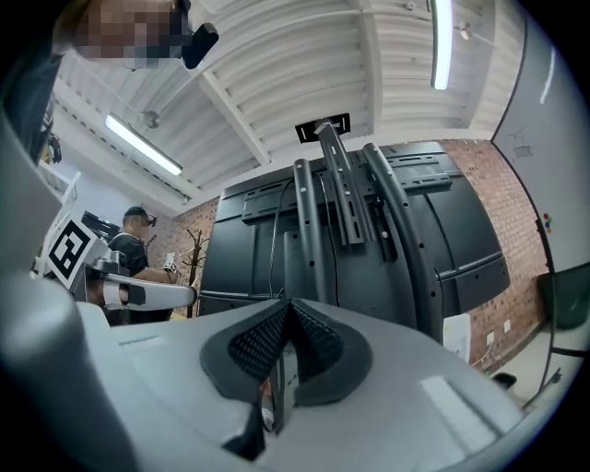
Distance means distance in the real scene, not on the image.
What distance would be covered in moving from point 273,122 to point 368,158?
1553 millimetres

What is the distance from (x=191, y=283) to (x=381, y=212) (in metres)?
1.45

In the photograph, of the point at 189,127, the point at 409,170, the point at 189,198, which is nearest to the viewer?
the point at 409,170

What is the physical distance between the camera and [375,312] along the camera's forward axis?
0.817ft

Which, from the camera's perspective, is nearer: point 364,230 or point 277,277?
point 364,230

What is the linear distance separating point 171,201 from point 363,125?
3.26 meters

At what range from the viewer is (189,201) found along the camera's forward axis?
219.5cm

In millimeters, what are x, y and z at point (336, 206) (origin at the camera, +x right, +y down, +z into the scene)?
(107, -65, 334)

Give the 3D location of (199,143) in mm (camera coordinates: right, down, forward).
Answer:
(-1232, -1168, 1442)

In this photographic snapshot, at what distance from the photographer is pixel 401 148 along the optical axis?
1.486 feet

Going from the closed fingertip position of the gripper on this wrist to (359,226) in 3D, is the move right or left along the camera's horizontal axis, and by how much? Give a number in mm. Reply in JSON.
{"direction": "right", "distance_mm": 154}

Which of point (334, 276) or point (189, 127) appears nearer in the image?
point (334, 276)

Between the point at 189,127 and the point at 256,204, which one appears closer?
the point at 256,204

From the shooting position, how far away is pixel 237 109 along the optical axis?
1139 millimetres

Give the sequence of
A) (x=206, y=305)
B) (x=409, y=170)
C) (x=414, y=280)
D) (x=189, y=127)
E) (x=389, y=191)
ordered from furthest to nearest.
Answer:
(x=189, y=127) → (x=206, y=305) → (x=409, y=170) → (x=389, y=191) → (x=414, y=280)

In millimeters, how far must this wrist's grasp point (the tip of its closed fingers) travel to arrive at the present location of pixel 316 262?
159

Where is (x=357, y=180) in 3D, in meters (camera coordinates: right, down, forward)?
(0.172, -0.141, 0.346)

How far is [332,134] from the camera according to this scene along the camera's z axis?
0.45 meters

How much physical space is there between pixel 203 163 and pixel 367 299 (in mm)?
2420

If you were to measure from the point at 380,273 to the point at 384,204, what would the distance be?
177mm

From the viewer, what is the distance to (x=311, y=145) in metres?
1.63

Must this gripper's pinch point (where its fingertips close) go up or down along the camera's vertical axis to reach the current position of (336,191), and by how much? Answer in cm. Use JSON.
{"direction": "up", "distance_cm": 16.2}

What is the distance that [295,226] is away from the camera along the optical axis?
1.450 feet

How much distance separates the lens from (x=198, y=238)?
1256 mm

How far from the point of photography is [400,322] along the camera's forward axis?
22.2 cm

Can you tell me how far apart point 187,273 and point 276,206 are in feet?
6.02

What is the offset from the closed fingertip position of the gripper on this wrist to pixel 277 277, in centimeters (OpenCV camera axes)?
(-3.8, 7.5, 27.9)
